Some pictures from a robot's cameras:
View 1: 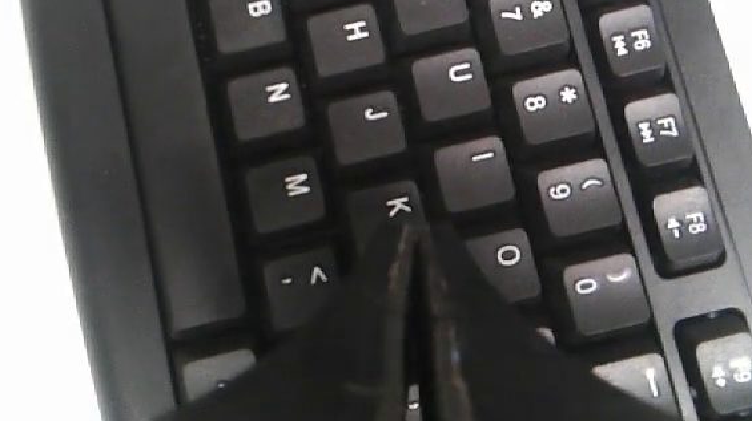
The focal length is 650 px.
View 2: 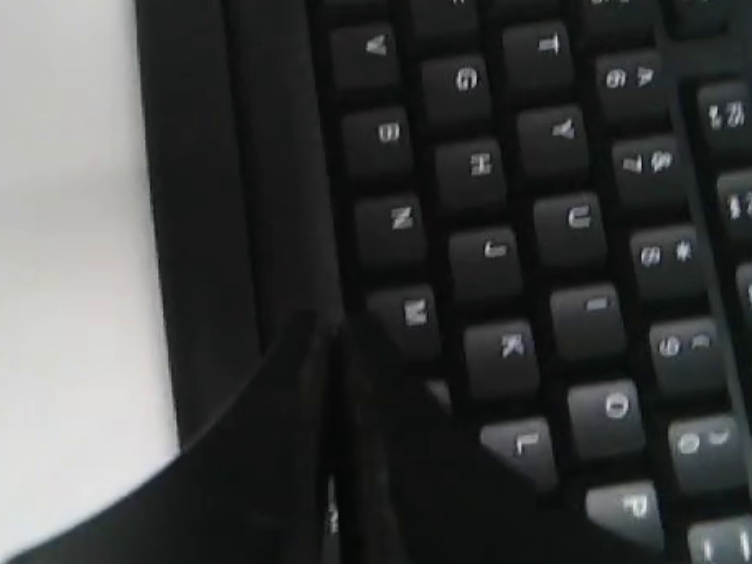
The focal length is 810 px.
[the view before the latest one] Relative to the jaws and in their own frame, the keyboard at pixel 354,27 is 1 cm to the left, 4 cm up and 3 cm forward.
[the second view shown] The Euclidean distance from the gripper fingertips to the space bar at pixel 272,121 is 7 cm.
